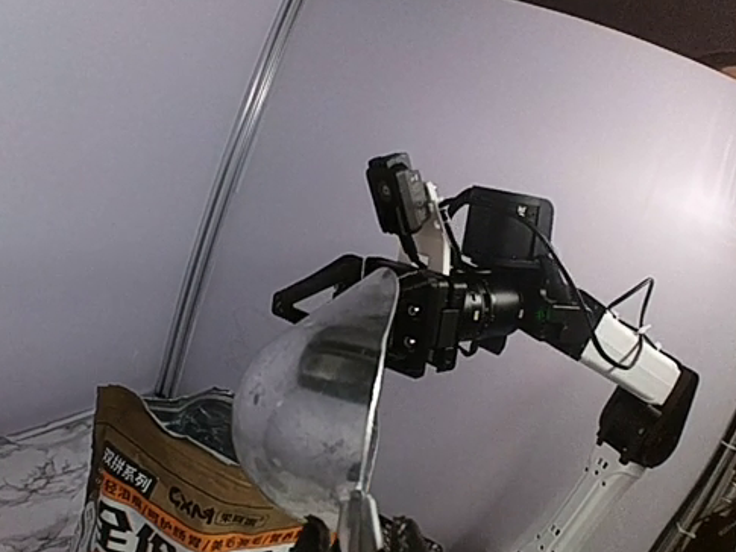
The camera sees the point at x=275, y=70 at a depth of 94 cm.
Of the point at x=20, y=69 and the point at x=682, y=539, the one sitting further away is the point at x=682, y=539.
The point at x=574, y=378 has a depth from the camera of 77 cm.
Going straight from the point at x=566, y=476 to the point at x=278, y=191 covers 72 cm.
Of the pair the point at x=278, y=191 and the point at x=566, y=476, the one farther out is the point at x=278, y=191.
